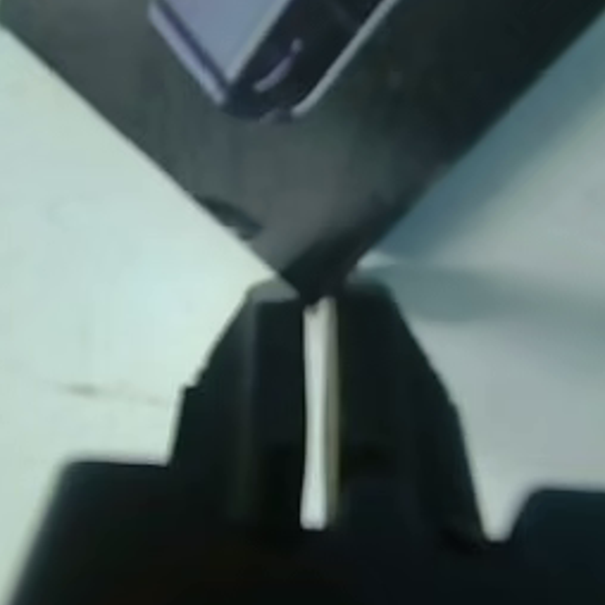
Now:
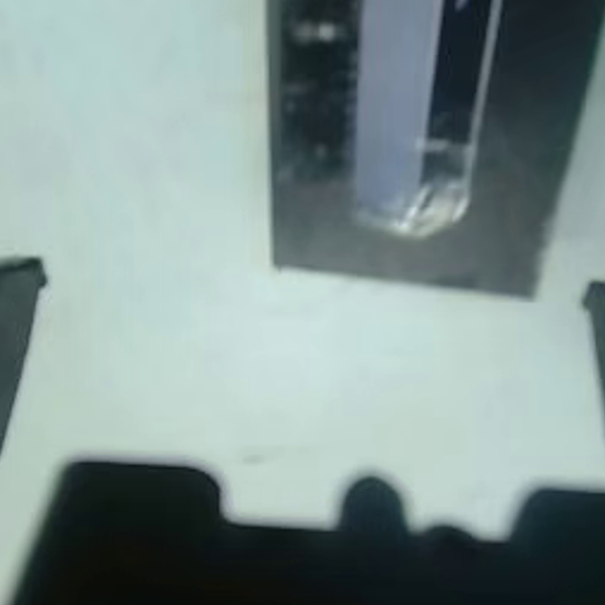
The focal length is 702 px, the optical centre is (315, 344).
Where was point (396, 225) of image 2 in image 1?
moved
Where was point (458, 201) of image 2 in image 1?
moved
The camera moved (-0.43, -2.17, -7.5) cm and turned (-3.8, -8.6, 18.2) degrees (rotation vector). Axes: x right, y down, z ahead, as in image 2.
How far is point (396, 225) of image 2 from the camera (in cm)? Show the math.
Match in image 1: it moved, so can't triangulate
Depth ≈ 14.6 cm
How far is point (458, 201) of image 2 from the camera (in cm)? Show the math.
Match in image 1: it moved, so can't triangulate
Depth ≈ 14.0 cm
